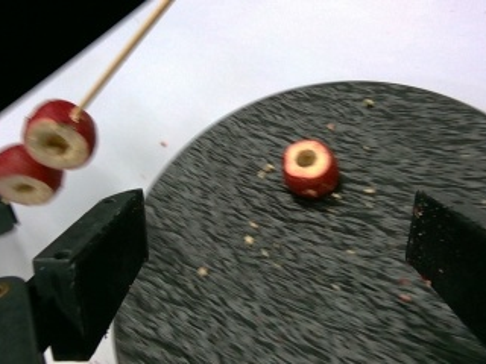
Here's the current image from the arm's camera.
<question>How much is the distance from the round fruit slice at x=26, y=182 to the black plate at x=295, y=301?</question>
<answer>136 millimeters</answer>
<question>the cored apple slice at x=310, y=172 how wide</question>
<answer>28 millimeters</answer>
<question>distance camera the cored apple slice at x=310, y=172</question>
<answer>166 millimeters</answer>
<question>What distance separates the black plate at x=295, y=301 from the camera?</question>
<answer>152 millimeters</answer>
